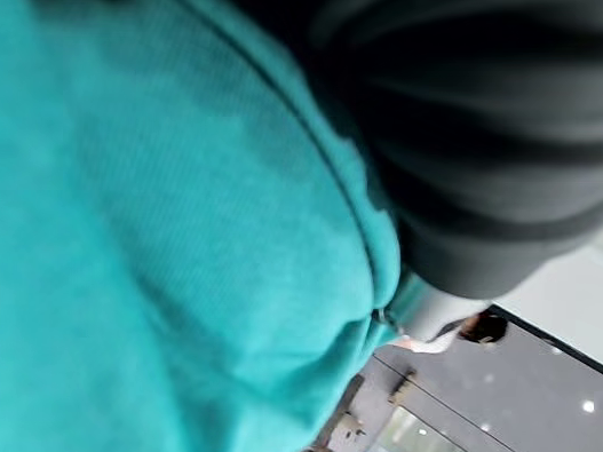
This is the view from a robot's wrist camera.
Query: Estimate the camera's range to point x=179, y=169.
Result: 6.6 centimetres
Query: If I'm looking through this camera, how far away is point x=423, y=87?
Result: 7.5 centimetres
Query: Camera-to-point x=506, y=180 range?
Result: 7.8 centimetres
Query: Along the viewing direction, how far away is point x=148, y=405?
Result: 6.6 centimetres
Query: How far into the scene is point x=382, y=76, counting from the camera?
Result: 7.8 centimetres
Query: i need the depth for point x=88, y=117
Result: 6.1 centimetres
